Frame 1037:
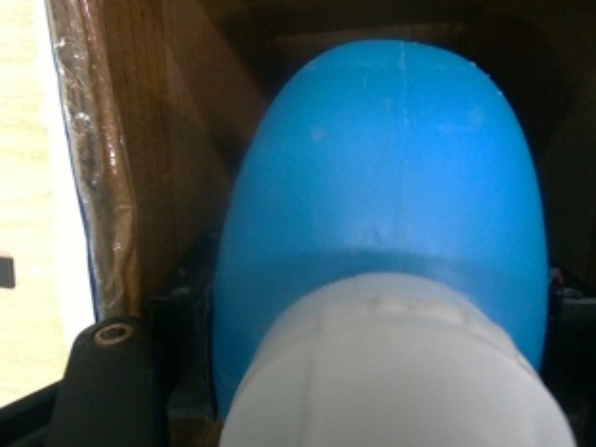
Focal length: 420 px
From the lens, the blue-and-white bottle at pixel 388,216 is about 6.6cm away.
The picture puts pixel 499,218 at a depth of 6.8cm.
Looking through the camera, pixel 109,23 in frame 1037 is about 6.9cm away.
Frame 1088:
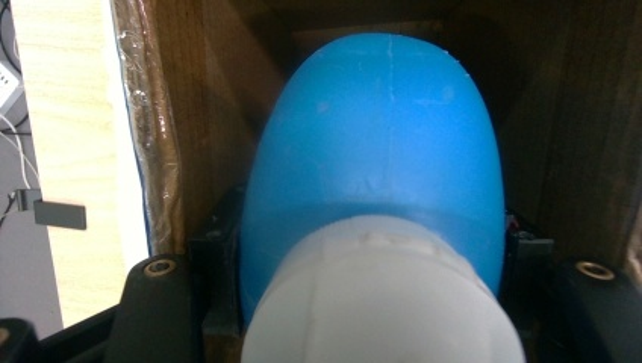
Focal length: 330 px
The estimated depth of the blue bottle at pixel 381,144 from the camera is 6.3cm.
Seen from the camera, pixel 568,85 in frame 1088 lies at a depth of 8.5cm.
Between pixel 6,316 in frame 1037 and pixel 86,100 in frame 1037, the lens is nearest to pixel 86,100 in frame 1037.
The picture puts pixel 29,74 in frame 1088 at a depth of 25.5cm.
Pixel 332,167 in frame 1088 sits 6.4cm from the camera.
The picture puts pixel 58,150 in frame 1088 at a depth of 26.6cm.
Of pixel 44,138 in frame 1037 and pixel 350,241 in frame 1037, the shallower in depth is pixel 350,241 in frame 1037.
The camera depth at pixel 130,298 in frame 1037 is 7.2cm.
